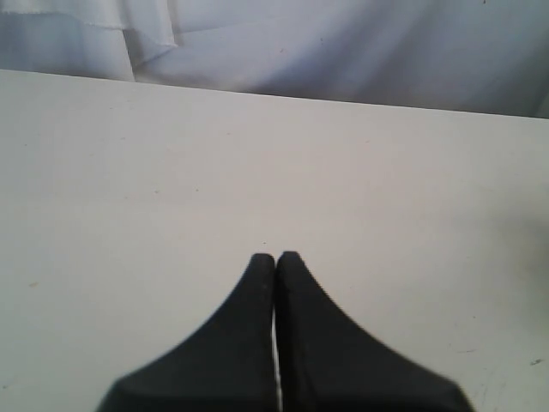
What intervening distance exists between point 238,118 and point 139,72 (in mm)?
374

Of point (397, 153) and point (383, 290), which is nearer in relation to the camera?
point (383, 290)

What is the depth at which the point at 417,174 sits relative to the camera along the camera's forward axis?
1.669 feet

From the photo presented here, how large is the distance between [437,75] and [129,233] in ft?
2.253

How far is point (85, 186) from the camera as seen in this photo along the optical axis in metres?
0.453

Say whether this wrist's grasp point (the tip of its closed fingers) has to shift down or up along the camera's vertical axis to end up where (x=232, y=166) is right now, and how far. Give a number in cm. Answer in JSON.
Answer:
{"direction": "up", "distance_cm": 5.6}

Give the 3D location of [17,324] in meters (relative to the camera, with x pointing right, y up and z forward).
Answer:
(-0.184, -0.099, 0.307)

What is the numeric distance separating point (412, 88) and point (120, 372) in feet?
2.504

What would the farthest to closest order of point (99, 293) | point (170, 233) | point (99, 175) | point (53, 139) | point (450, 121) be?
point (450, 121) → point (53, 139) → point (99, 175) → point (170, 233) → point (99, 293)

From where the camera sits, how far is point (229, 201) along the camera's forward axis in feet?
1.458

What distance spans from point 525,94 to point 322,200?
61.1 cm

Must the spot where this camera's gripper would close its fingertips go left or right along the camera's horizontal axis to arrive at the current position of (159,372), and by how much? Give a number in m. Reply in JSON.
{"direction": "left", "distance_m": 0.018}

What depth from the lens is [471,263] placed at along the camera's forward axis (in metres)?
0.386

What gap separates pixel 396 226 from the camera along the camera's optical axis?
16.68 inches

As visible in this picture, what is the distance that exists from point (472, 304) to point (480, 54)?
61.7 cm

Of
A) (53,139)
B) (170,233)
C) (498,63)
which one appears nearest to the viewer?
(170,233)

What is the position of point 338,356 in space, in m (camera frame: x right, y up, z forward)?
(0.010, -0.026, 0.066)

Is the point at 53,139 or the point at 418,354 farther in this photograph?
the point at 53,139

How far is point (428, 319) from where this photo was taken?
1.083 feet

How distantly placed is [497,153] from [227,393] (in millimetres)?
602

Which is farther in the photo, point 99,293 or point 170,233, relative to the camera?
point 170,233

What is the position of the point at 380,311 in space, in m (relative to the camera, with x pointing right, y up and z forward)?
(0.085, -0.098, 0.334)

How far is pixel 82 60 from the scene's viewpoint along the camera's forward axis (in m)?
0.810

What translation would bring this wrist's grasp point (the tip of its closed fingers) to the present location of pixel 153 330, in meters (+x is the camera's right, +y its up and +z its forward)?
(-0.088, -0.073, 0.189)

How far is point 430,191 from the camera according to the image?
18.91 inches

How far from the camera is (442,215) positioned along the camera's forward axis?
445mm

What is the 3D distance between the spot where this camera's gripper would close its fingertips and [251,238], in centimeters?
27.9
